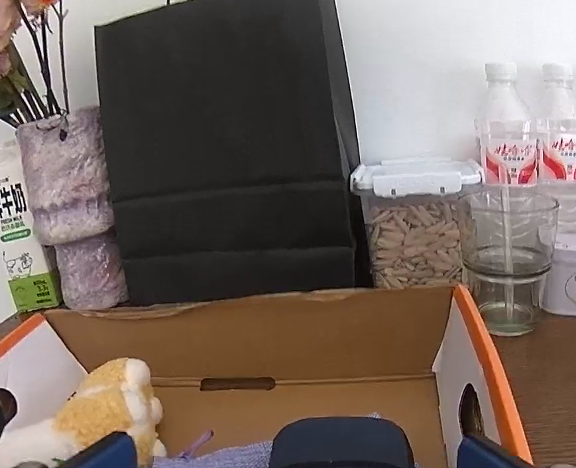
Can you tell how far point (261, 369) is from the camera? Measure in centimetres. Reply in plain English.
The camera is 35.0 centimetres from point (261, 369).
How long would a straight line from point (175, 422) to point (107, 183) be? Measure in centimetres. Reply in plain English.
I get 32.0 centimetres.
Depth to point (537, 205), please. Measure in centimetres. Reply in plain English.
The camera is 41.8 centimetres from point (537, 205).
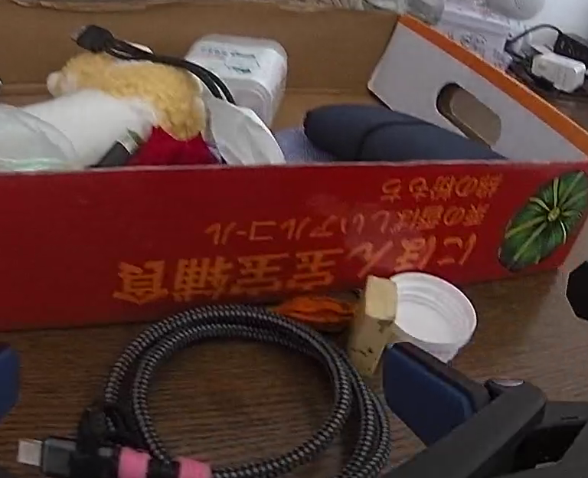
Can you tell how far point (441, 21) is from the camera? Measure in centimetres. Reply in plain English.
The camera is 54.5 centimetres from point (441, 21).
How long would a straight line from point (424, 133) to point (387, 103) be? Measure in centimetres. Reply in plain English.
I get 14.6 centimetres.
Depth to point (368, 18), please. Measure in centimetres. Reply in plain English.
The camera is 41.0 centimetres from point (368, 18).
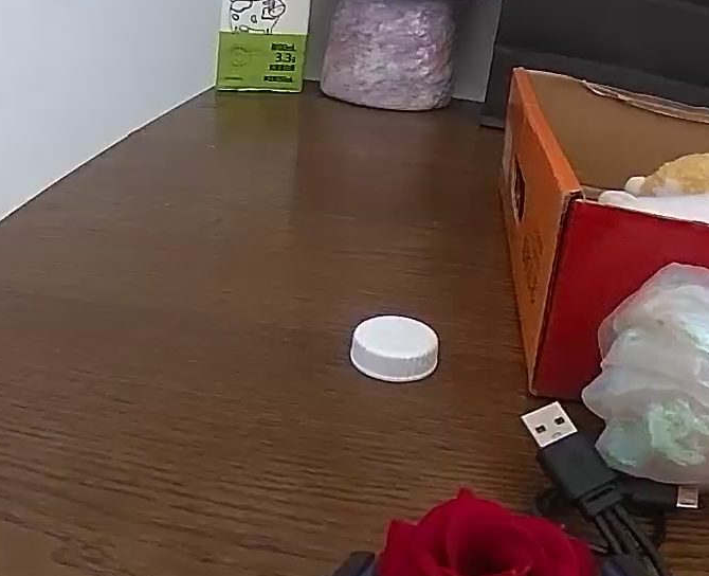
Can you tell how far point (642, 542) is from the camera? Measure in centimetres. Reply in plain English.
The camera is 18.3 centimetres from point (642, 542).
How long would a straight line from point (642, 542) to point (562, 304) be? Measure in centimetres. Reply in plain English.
I get 8.3 centimetres.
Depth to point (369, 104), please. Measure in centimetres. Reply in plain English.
The camera is 61.4 centimetres from point (369, 104).
